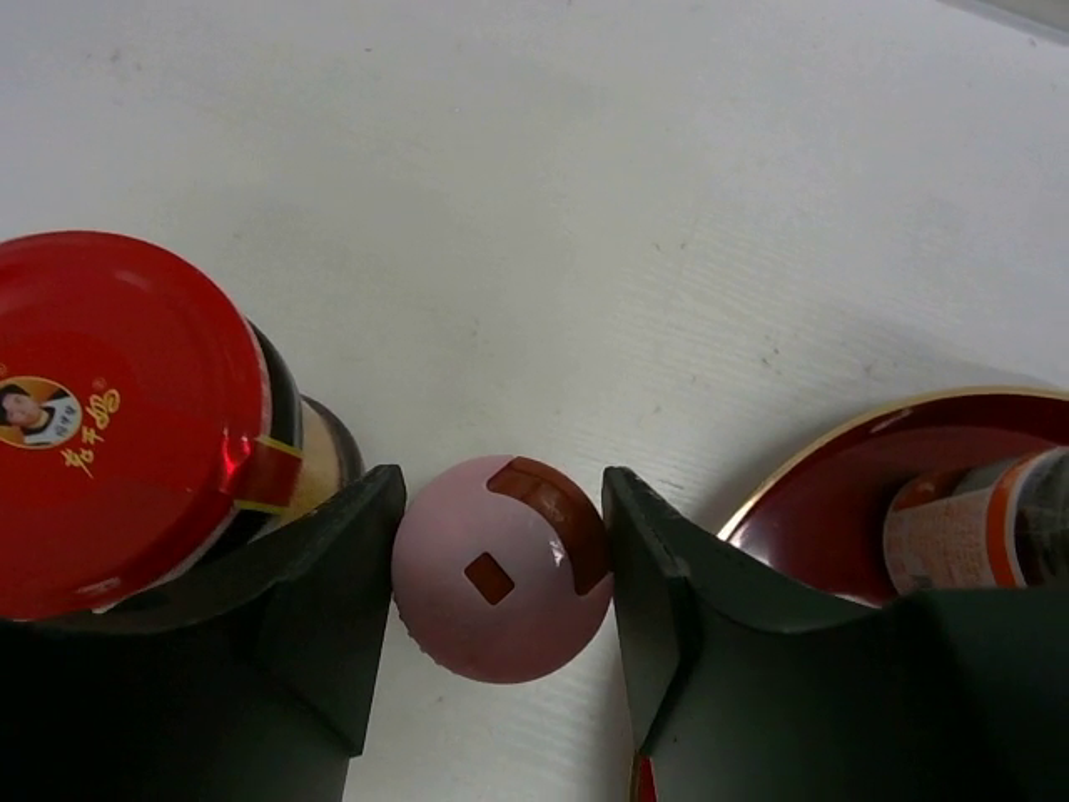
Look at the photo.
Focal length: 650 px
What's the distance to the pink-capped shaker from the camera position? Round it. Tell me briefly. Answer: Looks like 12 centimetres.
How wide should I open the fingers to get around the pink-capped shaker? Round it. Tell me briefly. Answer: Somewhere near 4 centimetres.
Please determine how far apart the red-lidded jar near (117,418) and the pink-capped shaker near (501,577) are. Round it. Tell me briefly. Answer: Looks like 7 centimetres.
